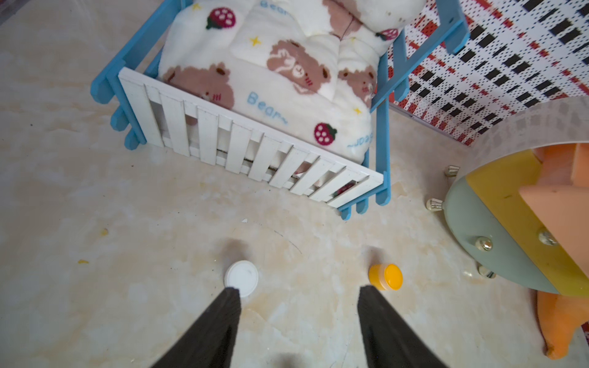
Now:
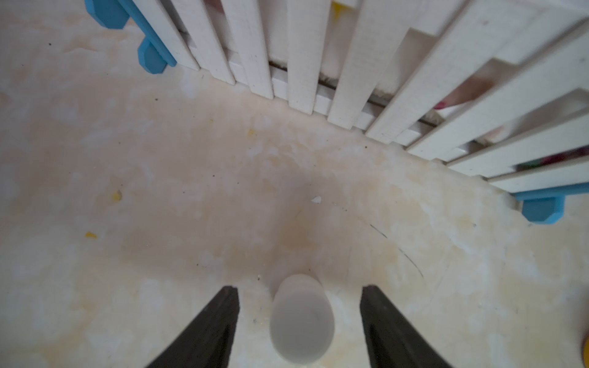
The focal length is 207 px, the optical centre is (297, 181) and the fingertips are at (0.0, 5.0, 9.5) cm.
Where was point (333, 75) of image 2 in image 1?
[251, 159]
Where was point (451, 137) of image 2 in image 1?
[304, 184]
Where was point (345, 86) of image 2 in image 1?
[256, 163]
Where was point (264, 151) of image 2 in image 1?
[211, 195]
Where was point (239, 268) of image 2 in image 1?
[200, 266]
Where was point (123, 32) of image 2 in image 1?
[102, 119]
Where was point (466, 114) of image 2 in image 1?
[305, 176]
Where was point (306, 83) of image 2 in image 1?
[237, 160]
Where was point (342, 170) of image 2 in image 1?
[258, 203]
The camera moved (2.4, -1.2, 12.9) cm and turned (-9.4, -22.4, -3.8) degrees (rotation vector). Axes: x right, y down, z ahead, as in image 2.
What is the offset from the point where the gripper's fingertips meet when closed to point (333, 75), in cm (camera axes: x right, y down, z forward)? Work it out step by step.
In image 1: (251, 159)
Lens distortion: small, but non-square pixels can throw off triangulation
Depth ≈ 11.6 cm
Right of the camera ≈ 2.0 cm
Down from the camera ≈ -5.5 cm
From the fingertips = (right, down, depth) - fingertips = (2.0, -5.5, 11.6) - (0.0, 5.0, 9.5) = (2.0, -10.5, 2.1) cm
Between the fingers? no
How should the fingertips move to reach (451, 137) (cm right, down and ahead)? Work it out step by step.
In image 1: (304, 184)
Lens distortion: small
Corrected for the turn = (304, 184) rotated by (9.4, 22.4, 3.8) degrees = (392, 151)
Parallax in x = 392 - 451 = -59 px
Pixels from centre = 392 - 297 = 95 px
Depth = (focal length × move right - pixels from centre × move ahead) / parallax = (207 × 2.4 - 95 × 12.9) / (-59) = (496.8 - 1225.5) / (-59) = -728.7 / (-59) = 12.4 cm
Right of the camera = (x - centre x) × depth / focal length = (451 - 297) × 12.4 / 207 = 9.2 cm
Down from the camera = (y - centre y) × depth / focal length = (137 - 181) × 12.4 / 207 = -2.6 cm
From the fingertips = (right, down, depth) - fingertips = (9.2, -2.6, 12.4) - (0.0, 5.0, 9.5) = (9.2, -7.6, 2.9) cm
Between the fingers? no
